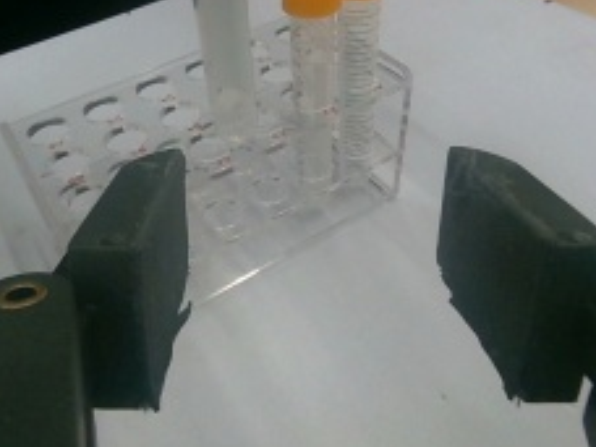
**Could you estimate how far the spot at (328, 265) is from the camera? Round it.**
I'd say 26 centimetres.

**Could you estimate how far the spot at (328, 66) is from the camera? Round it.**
I'd say 22 centimetres.

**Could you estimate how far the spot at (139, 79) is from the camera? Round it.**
I'd say 25 centimetres.

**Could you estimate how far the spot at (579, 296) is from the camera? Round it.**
I'd say 8 centimetres.

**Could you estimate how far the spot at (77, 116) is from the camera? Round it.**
I'd say 23 centimetres.

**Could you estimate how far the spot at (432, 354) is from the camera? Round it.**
I'd say 23 centimetres.

